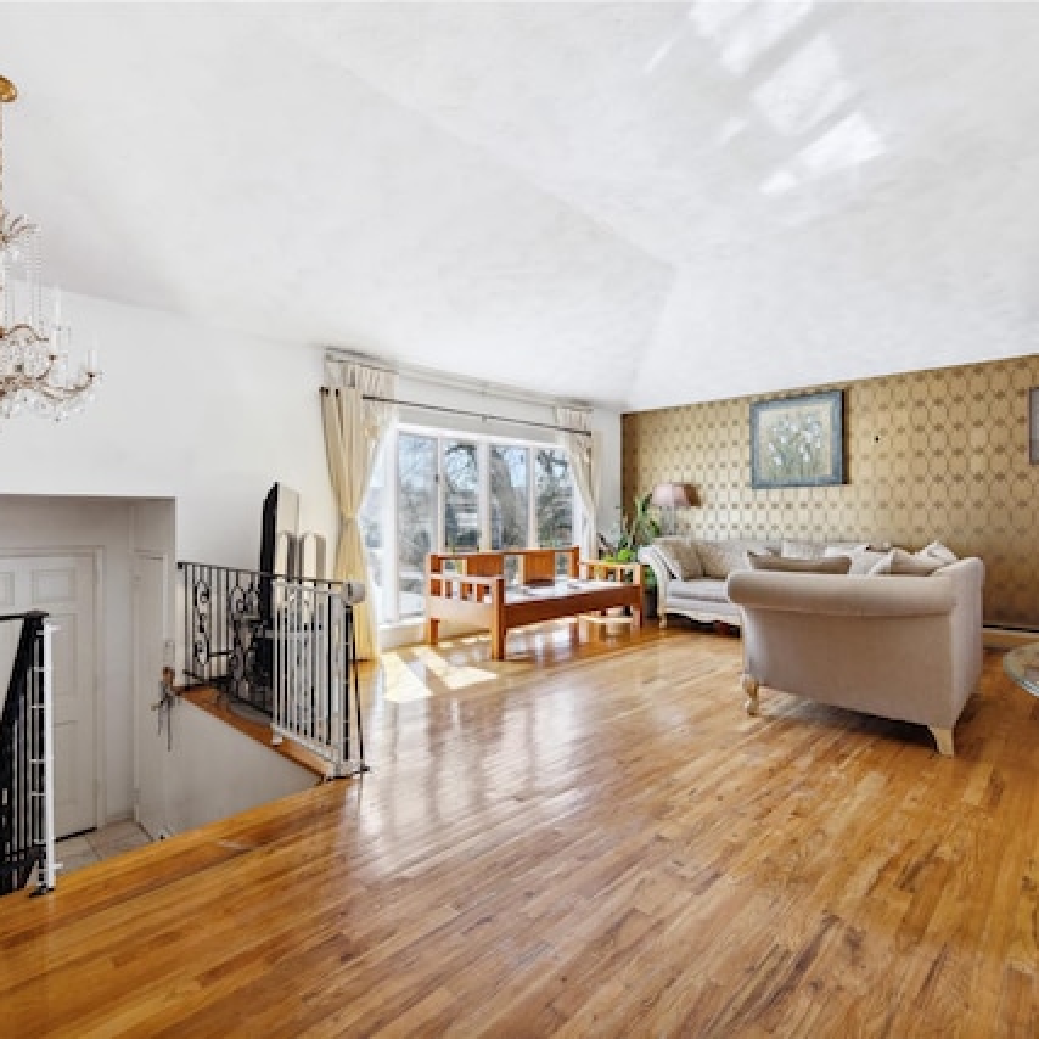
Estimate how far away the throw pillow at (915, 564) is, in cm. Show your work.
Edges: (888, 561), (943, 564)
Physical span ≈ 31.7 cm
Span in the image = √((943 − 888)² + (564 − 561)²) = 55 px
Focal length ≈ 630 px
Depth = focal length × physical span ÷ span in the image = 630 × 31.7 ÷ 55 = 363.1 cm
